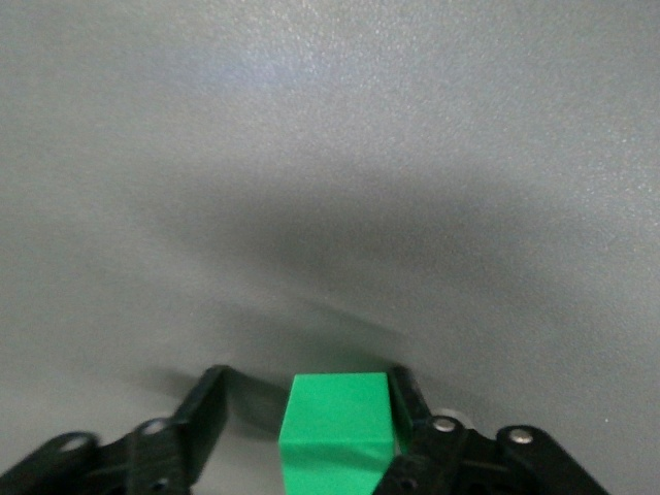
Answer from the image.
From the lens, the spot at pixel [235, 167] is about 0.130 meters away.
As far as I can tell, the green cube at [339, 418] is 0.125 meters from the camera.
Weighing the spot at pixel [87, 436] against the spot at pixel [434, 342] for camera distance, the nearer is the spot at pixel [87, 436].
